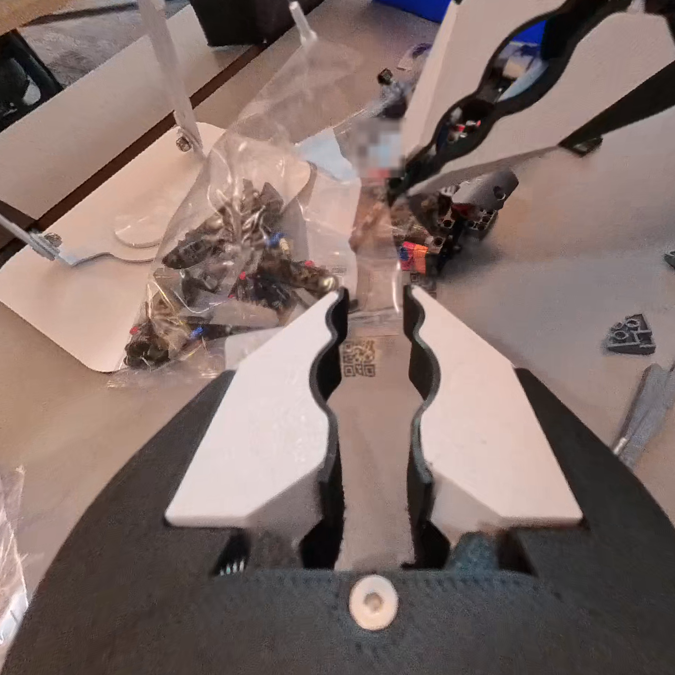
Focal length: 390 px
Operator: So how far is pixel [192, 22] from pixel [608, 410]?
a) 32.1 cm
b) 62.0 cm
Robot: b) 62.0 cm
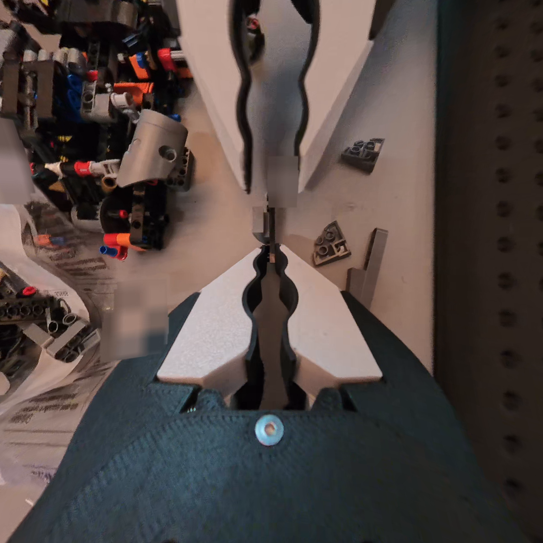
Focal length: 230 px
Operator: So how far is pixel [13, 450] from pixel [212, 377]?
a) 12.4 cm
b) 18.5 cm
c) 8.3 cm
d) 27.6 cm
Robot: b) 18.5 cm
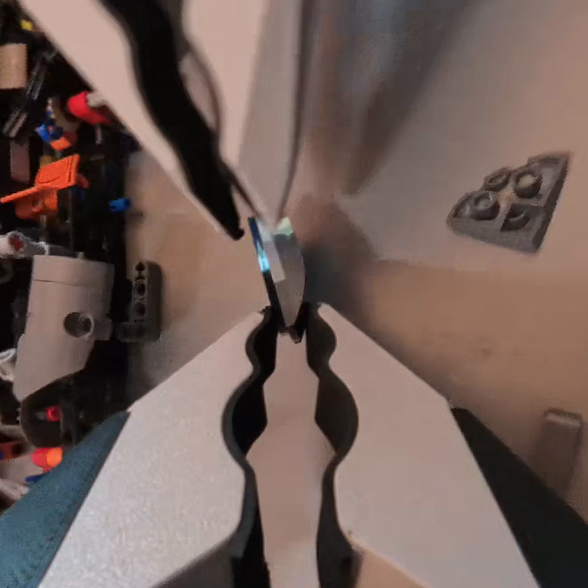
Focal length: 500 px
Operator: So how far is pixel [46, 514] from pixel [430, 496]?
a) 3.4 cm
b) 2.0 cm
c) 5.8 cm
d) 1.2 cm
Robot: c) 5.8 cm
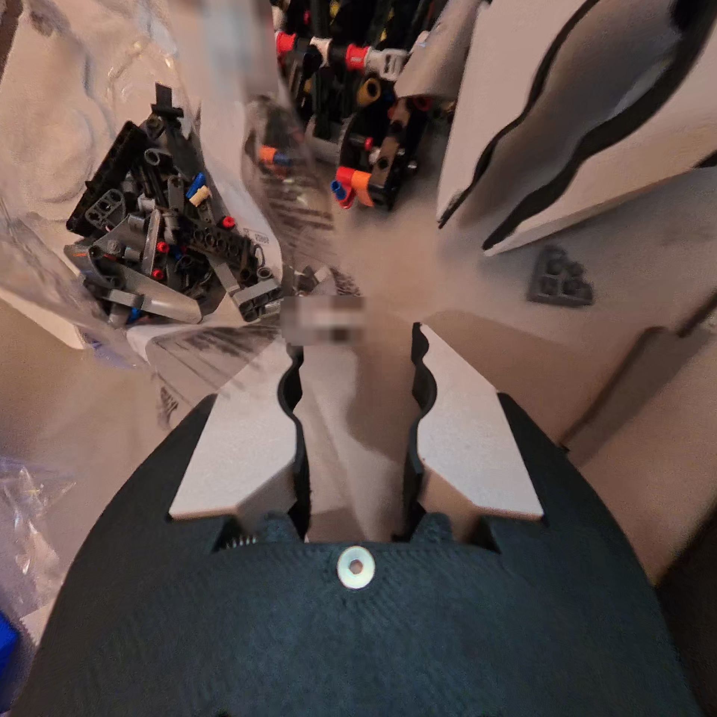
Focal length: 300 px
Operator: So how far is pixel [704, 597] from pixel [588, 148]?
a) 17.7 cm
b) 12.3 cm
c) 25.4 cm
d) 8.6 cm
Robot: a) 17.7 cm
